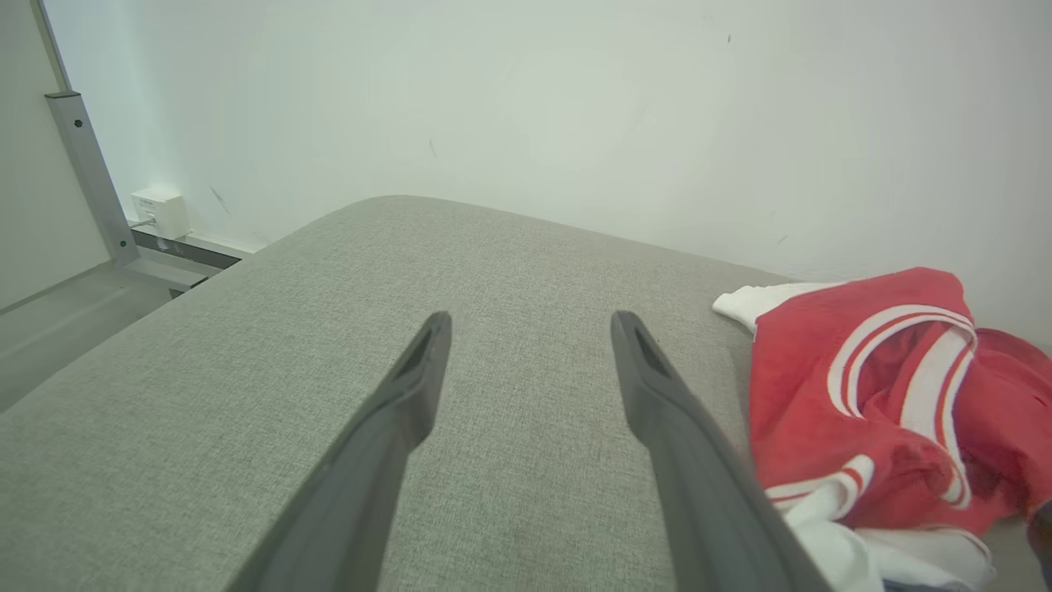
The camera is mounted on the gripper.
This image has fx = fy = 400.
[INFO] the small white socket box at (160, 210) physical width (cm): 9.7
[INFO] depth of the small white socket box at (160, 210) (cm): 77.6
